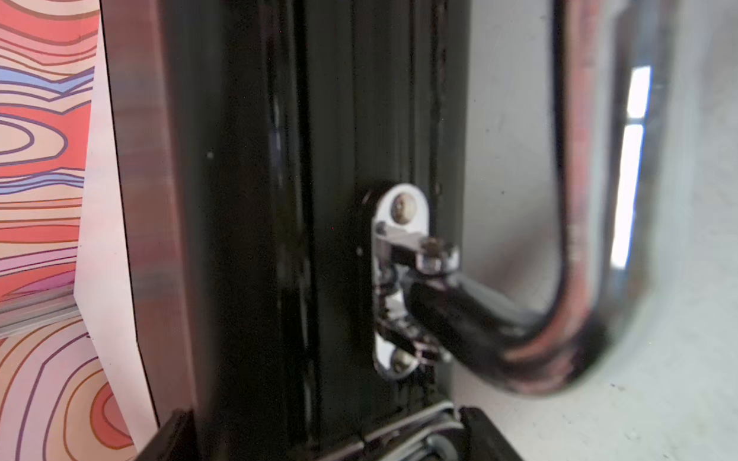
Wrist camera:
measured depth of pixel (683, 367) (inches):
5.1
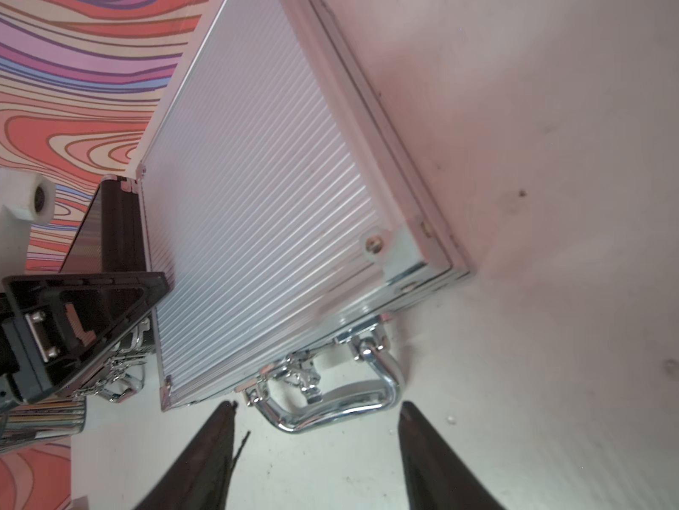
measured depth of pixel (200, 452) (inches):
2.6
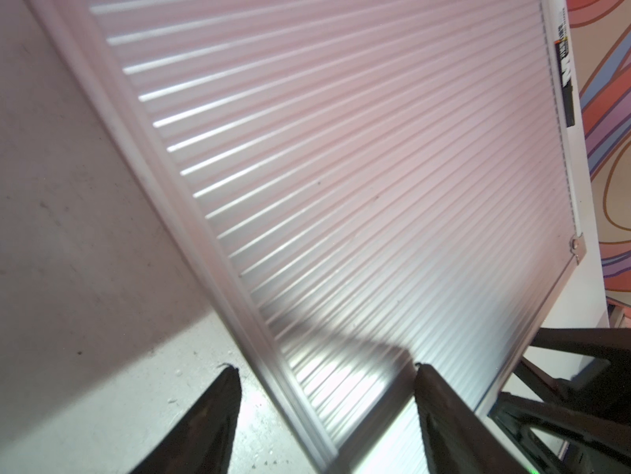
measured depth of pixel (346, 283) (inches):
3.1
